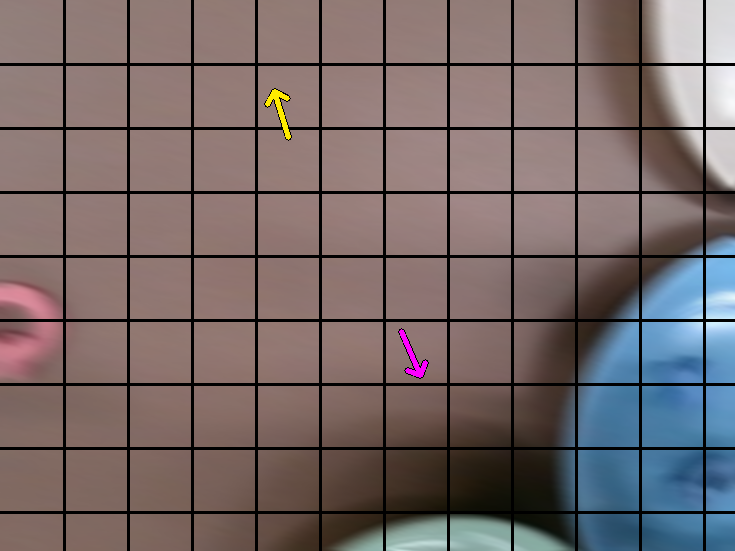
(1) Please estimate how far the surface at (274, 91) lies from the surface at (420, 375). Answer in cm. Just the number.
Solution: 13.9
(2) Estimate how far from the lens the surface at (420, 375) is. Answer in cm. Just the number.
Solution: 35.6
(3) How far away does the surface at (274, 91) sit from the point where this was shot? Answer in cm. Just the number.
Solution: 32.3
